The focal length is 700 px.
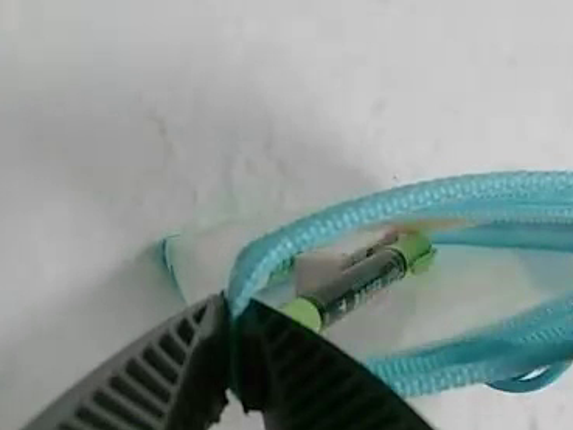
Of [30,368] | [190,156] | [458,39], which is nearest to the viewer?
[30,368]

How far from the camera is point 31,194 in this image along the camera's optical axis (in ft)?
1.08

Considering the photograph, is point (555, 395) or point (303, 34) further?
point (303, 34)

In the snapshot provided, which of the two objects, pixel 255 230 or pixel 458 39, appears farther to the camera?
pixel 458 39

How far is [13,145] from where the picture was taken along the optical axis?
0.34 m

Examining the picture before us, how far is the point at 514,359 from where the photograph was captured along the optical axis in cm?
16.4

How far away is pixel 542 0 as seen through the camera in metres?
0.41

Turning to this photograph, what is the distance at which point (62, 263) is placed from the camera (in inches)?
12.67

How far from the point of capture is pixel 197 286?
1.054ft

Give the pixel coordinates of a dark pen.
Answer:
(353,278)

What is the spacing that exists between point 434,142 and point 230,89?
0.11 meters

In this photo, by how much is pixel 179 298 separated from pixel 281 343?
0.695 feet

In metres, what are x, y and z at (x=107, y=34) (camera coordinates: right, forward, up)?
(-0.094, 0.363, 0.095)

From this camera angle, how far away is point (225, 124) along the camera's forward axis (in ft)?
1.17

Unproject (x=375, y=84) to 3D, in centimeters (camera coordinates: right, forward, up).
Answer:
(4.8, 37.7, 7.1)

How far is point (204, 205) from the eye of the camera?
340mm

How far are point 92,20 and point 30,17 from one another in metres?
0.03

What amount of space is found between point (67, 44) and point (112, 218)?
99mm
